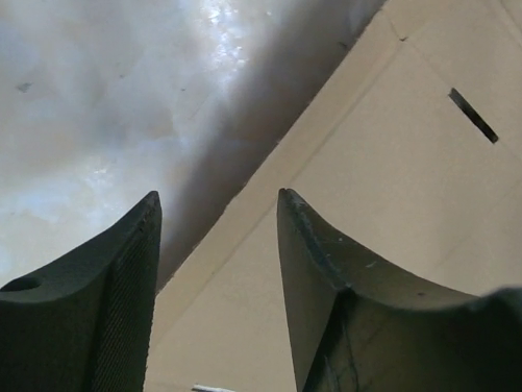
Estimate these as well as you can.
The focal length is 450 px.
Would the hand remain short of the thin dark slit seen at (455,95) following a 5 inches forward move along its axis? Answer yes or no.

No.

In this image, how far are the gripper's fingertips from the plain brown corrugated paper box seen at (437,194)? In inches, please. Don't use digits.

Five inches.

Looking at the image, how far left or right of the fingertips is the thin dark slit seen at (455,95)? In inches, please. Don't use digits.

Four inches right.

